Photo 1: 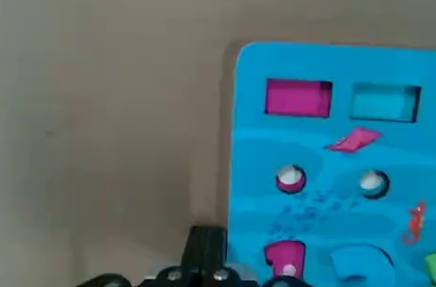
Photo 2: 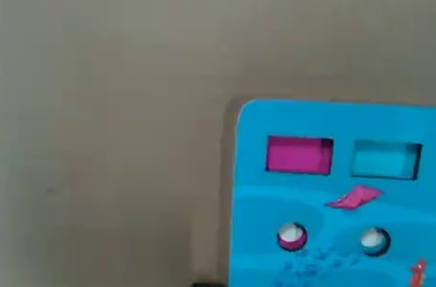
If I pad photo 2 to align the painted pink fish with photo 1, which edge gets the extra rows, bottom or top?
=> bottom
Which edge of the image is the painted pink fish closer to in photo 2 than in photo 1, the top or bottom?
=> bottom
